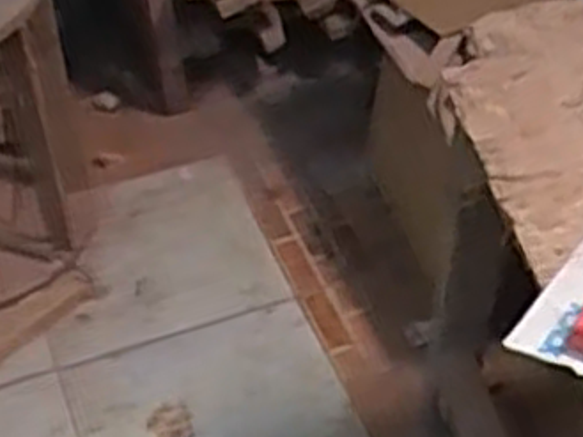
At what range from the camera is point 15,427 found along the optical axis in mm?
1734

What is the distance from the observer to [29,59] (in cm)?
177.2

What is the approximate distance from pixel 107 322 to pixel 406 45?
2.110 ft

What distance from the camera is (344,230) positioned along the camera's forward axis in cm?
199.8

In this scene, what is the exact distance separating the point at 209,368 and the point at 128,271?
9.51 inches

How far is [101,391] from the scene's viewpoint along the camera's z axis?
1779 millimetres

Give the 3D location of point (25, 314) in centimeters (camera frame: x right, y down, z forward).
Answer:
(-42.6, 15.5, 189.9)

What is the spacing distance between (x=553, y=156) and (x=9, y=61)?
98.3 cm

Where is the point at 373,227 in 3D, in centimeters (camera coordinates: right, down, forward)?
(14.1, 1.6, 201.0)

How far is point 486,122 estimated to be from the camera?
1.102 m

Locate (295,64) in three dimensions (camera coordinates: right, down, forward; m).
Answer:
(0.008, -0.294, 2.259)

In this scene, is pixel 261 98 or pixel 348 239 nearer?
pixel 348 239

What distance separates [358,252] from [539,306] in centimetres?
102.6

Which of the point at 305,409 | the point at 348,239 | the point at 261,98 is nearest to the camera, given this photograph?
the point at 305,409

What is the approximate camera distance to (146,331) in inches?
73.01

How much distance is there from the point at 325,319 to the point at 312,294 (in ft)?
0.181

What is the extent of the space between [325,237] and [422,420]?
41.3cm

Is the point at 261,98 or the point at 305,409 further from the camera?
the point at 261,98

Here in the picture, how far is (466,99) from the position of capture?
1.122 m

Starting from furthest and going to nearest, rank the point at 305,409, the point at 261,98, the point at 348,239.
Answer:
the point at 261,98
the point at 348,239
the point at 305,409

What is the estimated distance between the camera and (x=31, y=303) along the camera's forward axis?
6.235 ft

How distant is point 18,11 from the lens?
64.55 inches
